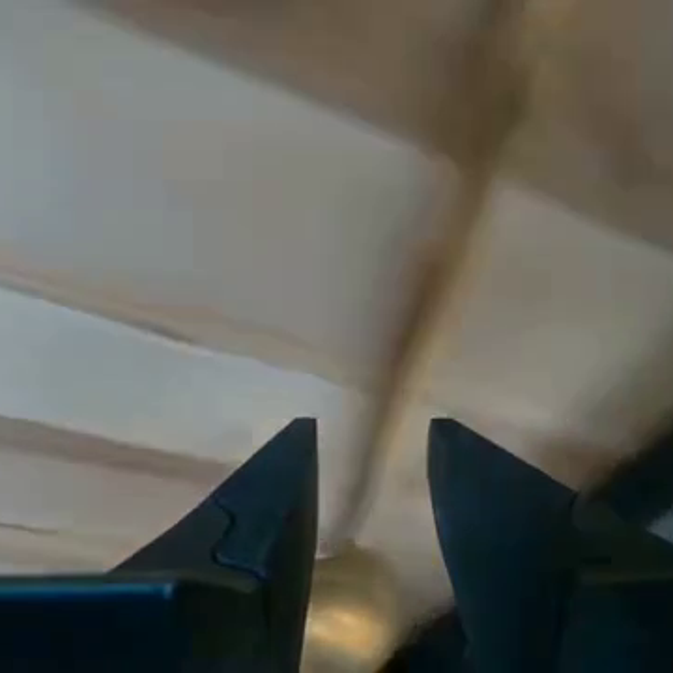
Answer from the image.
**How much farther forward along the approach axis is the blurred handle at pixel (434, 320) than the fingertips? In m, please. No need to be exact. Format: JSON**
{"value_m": 0.02}

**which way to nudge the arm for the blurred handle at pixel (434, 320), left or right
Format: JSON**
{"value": "right"}

